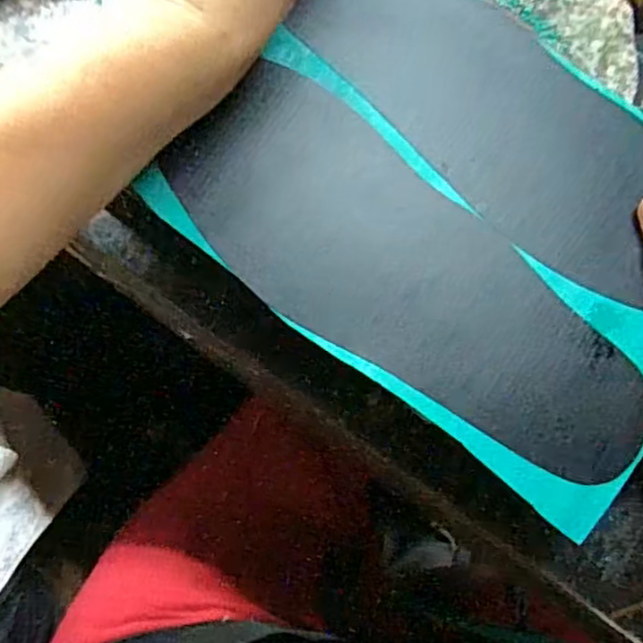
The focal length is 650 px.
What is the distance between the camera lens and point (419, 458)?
444 mm

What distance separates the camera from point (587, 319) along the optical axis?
310 millimetres

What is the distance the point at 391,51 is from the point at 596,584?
284mm

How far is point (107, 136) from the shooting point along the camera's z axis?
0.844 ft

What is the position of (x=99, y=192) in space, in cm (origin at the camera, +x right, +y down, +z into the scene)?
(-9.0, -5.0, 27.4)

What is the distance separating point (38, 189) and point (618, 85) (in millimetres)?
306

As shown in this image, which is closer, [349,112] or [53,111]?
[53,111]

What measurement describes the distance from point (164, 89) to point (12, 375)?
1.015ft

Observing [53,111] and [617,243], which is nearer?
[53,111]

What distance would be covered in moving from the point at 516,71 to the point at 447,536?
0.932 ft

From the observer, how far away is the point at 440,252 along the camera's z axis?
0.306m

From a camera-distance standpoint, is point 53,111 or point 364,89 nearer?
point 53,111

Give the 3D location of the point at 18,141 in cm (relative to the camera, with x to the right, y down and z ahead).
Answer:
(-10.5, -6.0, 23.5)

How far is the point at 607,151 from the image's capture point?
1.105 ft

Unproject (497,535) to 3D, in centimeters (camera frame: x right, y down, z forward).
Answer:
(12.0, 14.7, 42.6)

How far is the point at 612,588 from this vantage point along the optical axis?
319 millimetres

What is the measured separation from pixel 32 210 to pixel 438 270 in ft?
0.561

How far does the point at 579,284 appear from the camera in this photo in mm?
315

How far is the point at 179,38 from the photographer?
259 mm

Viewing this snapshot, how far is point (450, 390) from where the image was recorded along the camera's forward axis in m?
0.292

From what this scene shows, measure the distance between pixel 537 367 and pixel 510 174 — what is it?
9.3 centimetres
